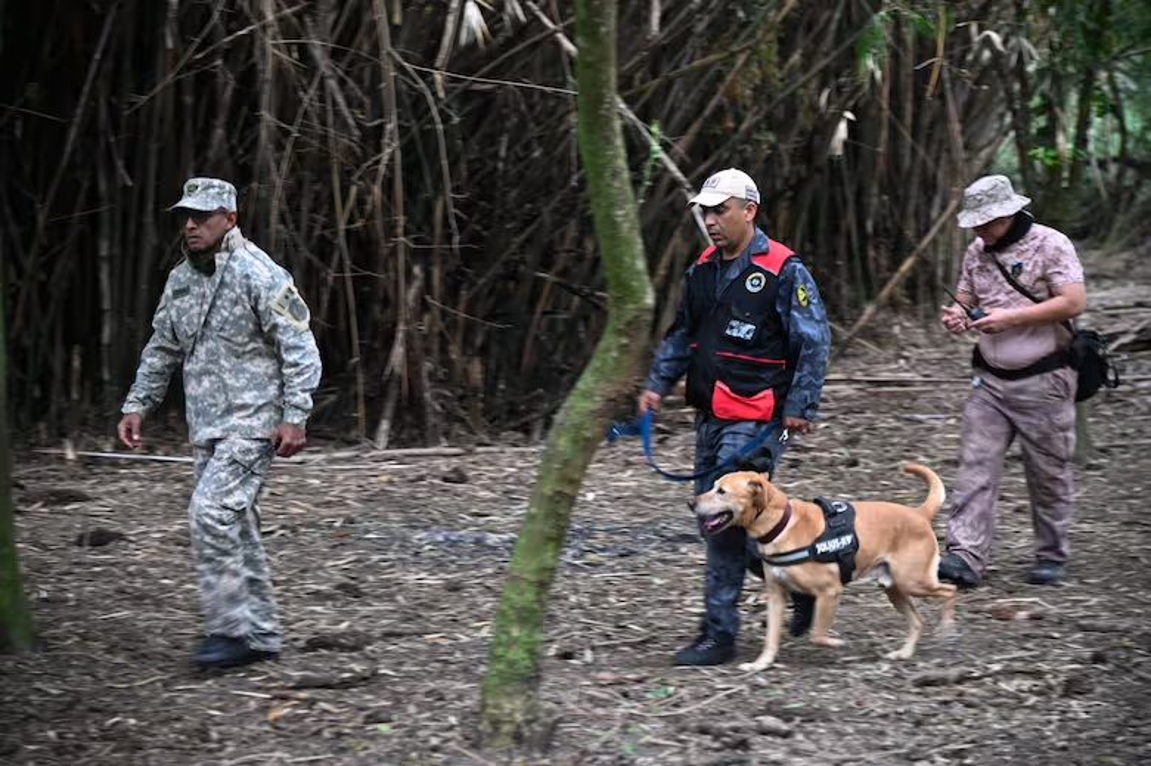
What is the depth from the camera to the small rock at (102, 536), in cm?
1213.3
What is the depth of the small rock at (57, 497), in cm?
1341.4
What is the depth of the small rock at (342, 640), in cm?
982.8
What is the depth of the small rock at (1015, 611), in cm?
1048.4
